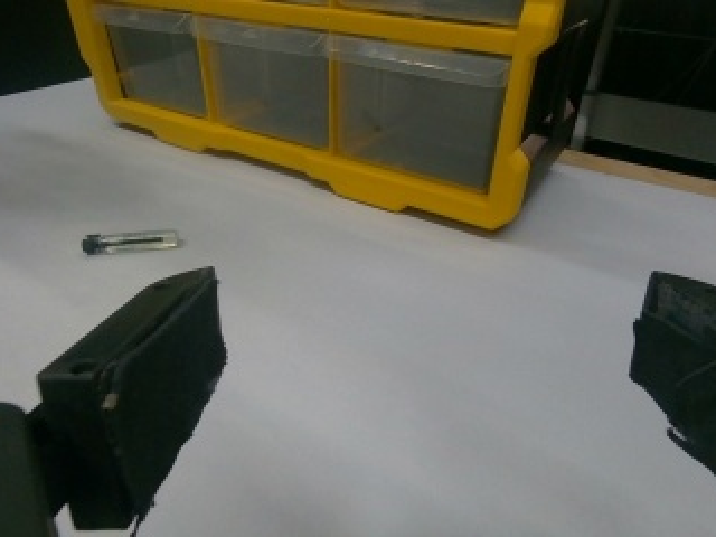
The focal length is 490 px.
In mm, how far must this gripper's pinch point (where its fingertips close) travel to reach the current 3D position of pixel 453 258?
180

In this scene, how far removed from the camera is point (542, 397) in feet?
0.657

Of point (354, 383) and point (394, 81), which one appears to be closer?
point (354, 383)

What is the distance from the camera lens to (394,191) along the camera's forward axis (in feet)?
1.057

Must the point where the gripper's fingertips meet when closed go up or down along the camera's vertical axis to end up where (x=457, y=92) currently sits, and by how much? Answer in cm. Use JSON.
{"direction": "up", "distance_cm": 10.7}

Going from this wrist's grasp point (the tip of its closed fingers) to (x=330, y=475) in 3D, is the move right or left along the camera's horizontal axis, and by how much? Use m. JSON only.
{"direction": "left", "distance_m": 0.023}

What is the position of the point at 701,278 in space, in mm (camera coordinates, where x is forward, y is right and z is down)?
(266, 195, 6)

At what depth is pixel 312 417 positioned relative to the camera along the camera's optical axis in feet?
0.636

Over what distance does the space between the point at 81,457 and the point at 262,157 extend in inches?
13.32

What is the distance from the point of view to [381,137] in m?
0.322

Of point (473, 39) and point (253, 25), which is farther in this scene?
point (253, 25)

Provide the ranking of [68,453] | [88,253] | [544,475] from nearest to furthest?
[68,453], [544,475], [88,253]

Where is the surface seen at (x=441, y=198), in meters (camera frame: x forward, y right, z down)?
(0.306, 0.053, -0.045)

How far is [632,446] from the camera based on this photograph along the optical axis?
18.0 centimetres

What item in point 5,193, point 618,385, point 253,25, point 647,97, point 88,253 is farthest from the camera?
point 647,97

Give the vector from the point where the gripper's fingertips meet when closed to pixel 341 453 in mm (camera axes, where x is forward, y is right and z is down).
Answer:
(68, -19, 62)

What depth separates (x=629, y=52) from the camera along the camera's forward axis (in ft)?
4.748

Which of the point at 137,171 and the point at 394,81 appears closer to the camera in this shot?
the point at 394,81

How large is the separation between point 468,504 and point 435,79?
224 mm

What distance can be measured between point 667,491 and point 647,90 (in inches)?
64.76

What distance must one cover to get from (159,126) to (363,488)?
14.46 inches

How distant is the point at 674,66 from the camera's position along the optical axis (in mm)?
1399

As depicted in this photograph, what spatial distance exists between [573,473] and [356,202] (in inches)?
8.83

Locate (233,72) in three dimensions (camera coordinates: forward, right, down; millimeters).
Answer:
(367, -93, -147)

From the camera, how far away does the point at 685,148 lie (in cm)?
146.6

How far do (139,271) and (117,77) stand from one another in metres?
0.263

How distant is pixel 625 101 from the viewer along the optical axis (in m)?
1.505
